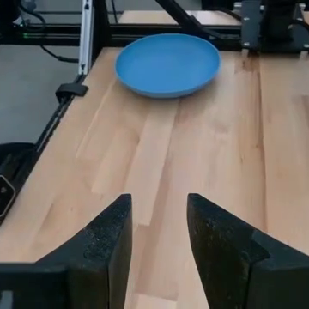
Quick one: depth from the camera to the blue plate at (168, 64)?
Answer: 54.5 centimeters
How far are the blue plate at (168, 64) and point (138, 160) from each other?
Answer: 23.4 centimeters
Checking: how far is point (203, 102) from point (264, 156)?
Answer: 14.3 centimeters
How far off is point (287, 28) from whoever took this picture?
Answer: 54.6 centimeters
